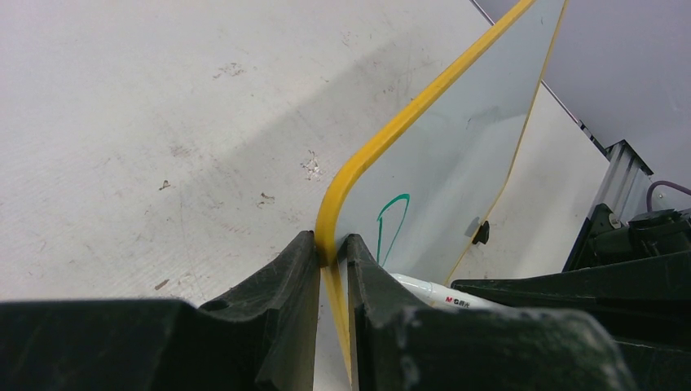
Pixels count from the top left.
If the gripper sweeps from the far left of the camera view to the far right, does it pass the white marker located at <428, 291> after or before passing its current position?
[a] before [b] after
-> b
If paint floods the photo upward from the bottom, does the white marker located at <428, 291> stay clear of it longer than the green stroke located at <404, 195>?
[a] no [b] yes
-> a
